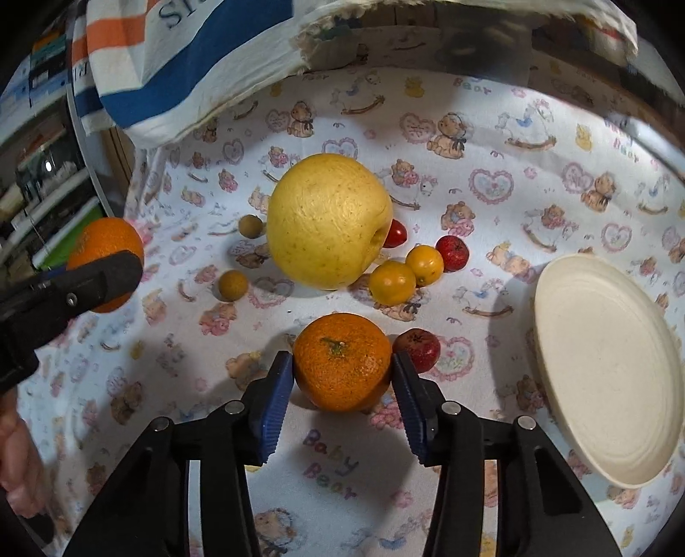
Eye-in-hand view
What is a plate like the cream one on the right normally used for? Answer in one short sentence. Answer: It is normally used for holding or serving food.
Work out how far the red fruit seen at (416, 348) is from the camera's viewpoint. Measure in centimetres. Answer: I'd estimate 12.8 cm.
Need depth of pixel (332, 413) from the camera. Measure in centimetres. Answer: Its depth is about 12.7 cm.
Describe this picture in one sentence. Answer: A black gripper closes around an orange citrus fruit on a teddy bear patterned cloth, with a yellow apple, smaller red and yellow fruits and a cream plate nearby.
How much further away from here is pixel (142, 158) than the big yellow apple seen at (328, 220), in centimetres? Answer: By about 19.7 cm.
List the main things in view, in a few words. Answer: Yellow apple, orange citrus fruits, small red and yellow fruits, cream plate, patterned cloth, grippers
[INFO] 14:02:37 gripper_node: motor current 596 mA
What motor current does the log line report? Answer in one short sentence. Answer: The reported motor current is 596 mA.
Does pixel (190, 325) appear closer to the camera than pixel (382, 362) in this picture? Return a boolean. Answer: false
